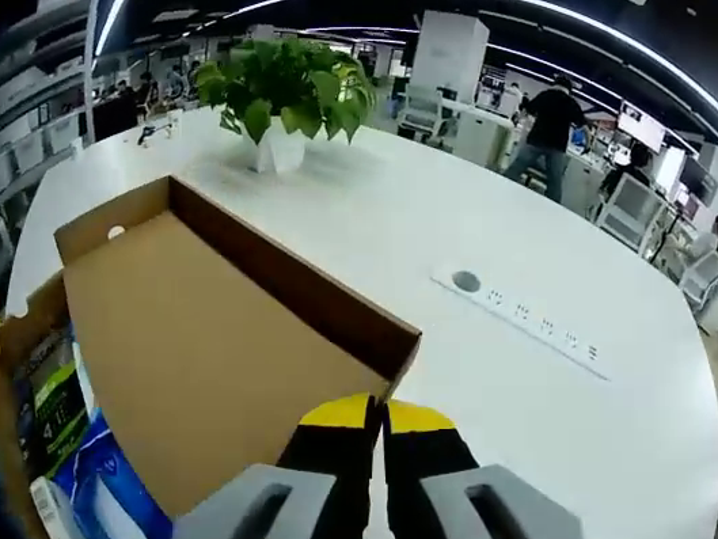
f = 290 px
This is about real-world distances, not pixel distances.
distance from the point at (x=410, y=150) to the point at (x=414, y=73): 516.9 cm
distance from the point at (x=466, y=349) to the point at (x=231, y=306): 23.0 cm
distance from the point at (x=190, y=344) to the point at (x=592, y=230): 89.3 cm
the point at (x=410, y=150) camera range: 80.2 cm
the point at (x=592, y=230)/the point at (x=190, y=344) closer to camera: the point at (x=190, y=344)
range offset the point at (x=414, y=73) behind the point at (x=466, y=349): 427.1 cm
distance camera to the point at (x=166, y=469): 9.6 cm
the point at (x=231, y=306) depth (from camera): 18.5 cm
